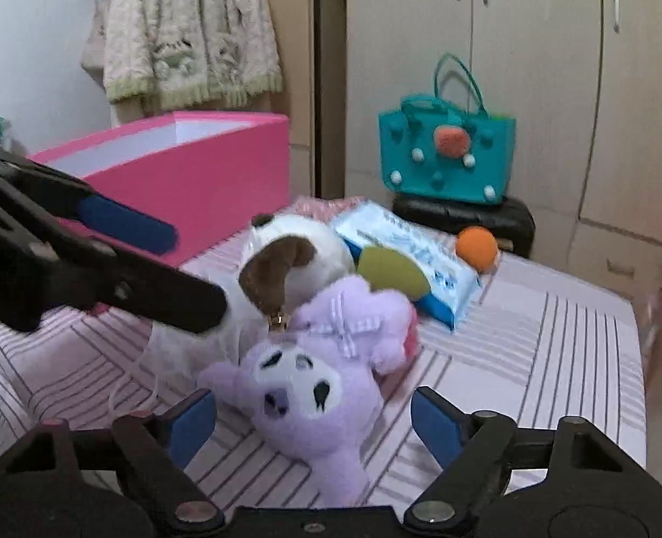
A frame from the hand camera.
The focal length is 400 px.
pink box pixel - column 189, row 168
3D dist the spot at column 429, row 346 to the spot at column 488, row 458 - 19.8 cm.
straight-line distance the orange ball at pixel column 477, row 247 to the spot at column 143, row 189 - 28.9 cm.
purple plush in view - Yes.
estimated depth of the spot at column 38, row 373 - 21.8 cm.
